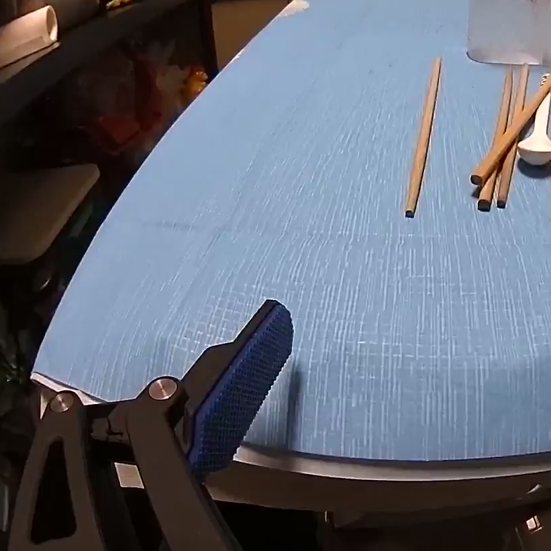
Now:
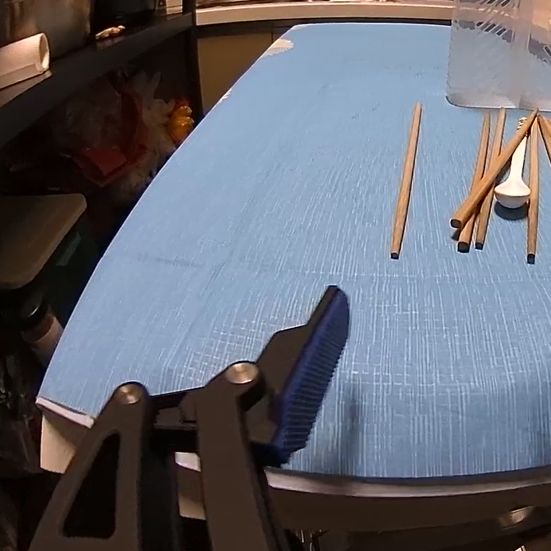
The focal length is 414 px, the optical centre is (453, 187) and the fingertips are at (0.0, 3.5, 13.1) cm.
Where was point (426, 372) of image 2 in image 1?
[440, 343]
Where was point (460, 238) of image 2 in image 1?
[480, 196]
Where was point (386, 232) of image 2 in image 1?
[401, 190]
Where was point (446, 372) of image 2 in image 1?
[463, 343]
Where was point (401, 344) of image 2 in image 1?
[414, 311]
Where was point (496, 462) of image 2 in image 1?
[515, 444]
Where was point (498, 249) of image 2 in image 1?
[521, 208]
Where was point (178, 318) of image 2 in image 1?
[174, 285]
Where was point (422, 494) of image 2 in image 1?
[434, 477]
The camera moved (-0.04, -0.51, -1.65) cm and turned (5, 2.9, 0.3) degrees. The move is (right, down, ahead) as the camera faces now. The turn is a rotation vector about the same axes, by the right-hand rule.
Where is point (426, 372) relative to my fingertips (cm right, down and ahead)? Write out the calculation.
In image 1: (440, 343)
Lens distortion: too large to triangulate
Estimated depth ~ 14.6 cm
Right of the camera ~ -1.0 cm
Down from the camera ~ 7.1 cm
Offset = (right, down, depth) - fingertips = (-1.0, 7.1, 14.6) - (0.0, 3.5, 13.1) = (-1.0, 3.6, 1.5) cm
Would the fingertips close on that exact spot? no
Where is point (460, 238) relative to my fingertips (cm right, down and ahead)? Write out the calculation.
In image 1: (480, 196)
Lens distortion: small
Without the rotation = (480, 196) rotated by (-5, -2.9, -0.3) degrees = (459, 232)
Parallax in y = 232 - 238 = -6 px, too small to triangulate
Estimated depth ~ 21.9 cm
Right of the camera = (x - centre x) * depth / focal length = (460 - 453) * 21.9 / 414 = 0.4 cm
Down from the camera = (y - centre y) * depth / focal length = (238 - 187) * 21.9 / 414 = 2.7 cm
Offset = (right, down, depth) - fingertips = (0.4, 2.7, 21.9) - (0.0, 3.5, 13.1) = (0.4, -0.8, 8.8) cm
Would the fingertips close on that exact spot? no
